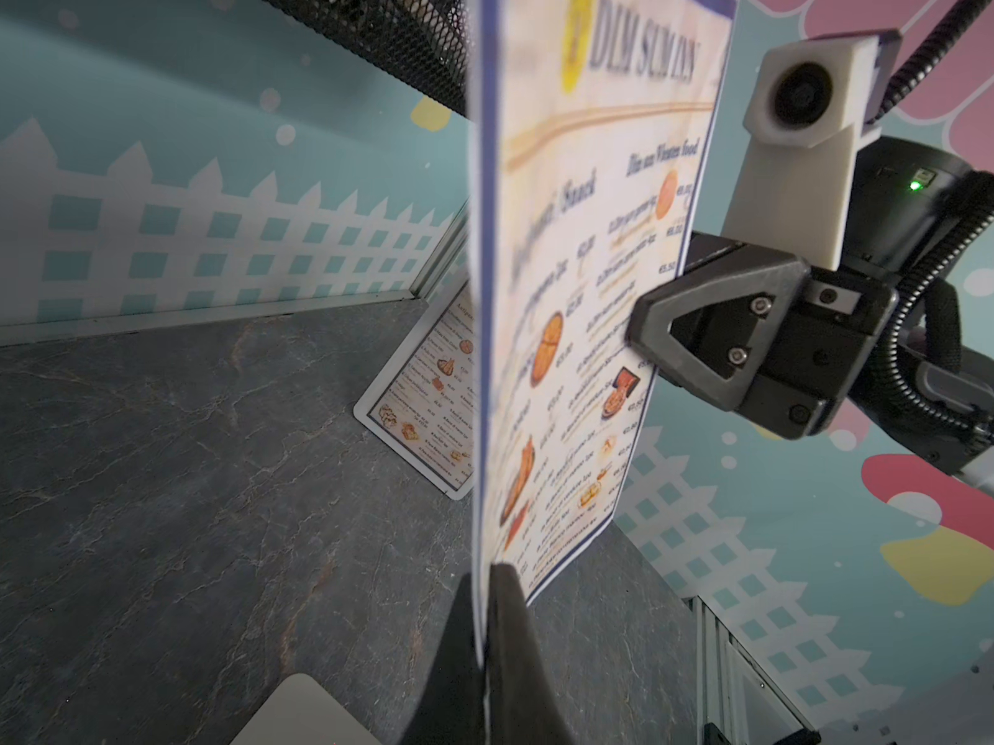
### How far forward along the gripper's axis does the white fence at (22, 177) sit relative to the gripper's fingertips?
25.1 cm

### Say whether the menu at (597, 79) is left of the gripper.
nope

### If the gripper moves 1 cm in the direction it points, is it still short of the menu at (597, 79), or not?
yep

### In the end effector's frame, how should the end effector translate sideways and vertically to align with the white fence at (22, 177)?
left: 32.0 cm / up: 6.5 cm

